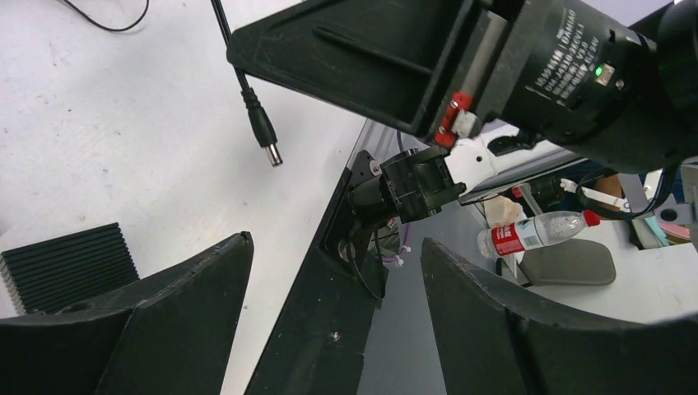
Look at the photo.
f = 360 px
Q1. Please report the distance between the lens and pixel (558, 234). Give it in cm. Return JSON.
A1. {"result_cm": 68.9}

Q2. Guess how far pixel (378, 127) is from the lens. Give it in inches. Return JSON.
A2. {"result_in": 24.6}

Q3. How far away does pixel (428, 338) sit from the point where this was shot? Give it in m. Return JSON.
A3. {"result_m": 0.542}

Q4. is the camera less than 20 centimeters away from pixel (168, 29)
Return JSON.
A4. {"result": false}

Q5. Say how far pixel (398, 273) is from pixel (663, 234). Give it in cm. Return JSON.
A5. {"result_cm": 240.5}

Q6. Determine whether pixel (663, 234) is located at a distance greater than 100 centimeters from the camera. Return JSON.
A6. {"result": true}

